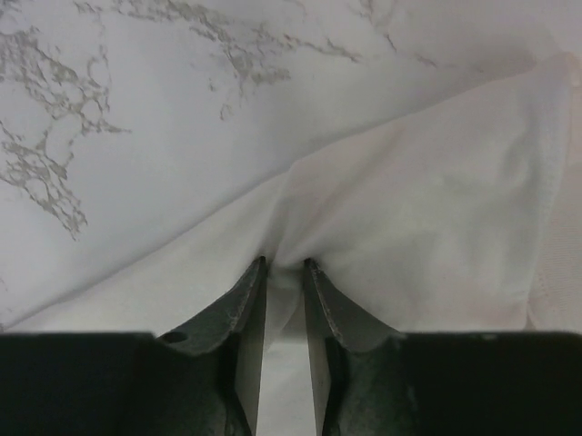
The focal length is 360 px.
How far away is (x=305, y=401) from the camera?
0.165 meters

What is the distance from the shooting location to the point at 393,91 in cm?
13.9

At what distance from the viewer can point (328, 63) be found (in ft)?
0.459

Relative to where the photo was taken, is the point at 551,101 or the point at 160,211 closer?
the point at 551,101

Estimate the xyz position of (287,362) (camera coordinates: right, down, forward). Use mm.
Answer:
(-1, 66, 162)

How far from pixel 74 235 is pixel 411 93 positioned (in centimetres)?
15.9

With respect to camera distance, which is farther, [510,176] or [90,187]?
[90,187]

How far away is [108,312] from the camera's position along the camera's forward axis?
6.55 inches

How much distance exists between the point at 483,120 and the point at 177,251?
0.135m

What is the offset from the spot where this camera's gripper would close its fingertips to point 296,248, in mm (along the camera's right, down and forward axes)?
(5, -8, 1)

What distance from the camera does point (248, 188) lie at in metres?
0.151

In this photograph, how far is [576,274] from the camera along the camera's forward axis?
142 mm

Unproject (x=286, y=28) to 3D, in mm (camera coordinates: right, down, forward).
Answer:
(-1, -75, 139)

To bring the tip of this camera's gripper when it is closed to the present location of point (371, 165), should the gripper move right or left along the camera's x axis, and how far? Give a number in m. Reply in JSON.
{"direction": "right", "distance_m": 0.035}

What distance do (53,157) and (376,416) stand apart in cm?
17.2

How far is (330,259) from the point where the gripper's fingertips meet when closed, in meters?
0.020

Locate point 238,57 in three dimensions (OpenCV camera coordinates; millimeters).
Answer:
(-20, -65, 143)

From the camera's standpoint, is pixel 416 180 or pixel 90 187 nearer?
pixel 416 180

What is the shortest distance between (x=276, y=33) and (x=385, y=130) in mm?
58

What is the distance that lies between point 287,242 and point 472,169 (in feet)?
0.253

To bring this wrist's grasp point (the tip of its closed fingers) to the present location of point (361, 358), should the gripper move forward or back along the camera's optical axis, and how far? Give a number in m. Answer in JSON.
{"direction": "back", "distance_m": 0.107}

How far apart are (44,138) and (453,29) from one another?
0.578ft

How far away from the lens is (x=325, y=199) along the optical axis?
0.147m

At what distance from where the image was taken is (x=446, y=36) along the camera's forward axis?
134 mm

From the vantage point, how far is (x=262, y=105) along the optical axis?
145mm
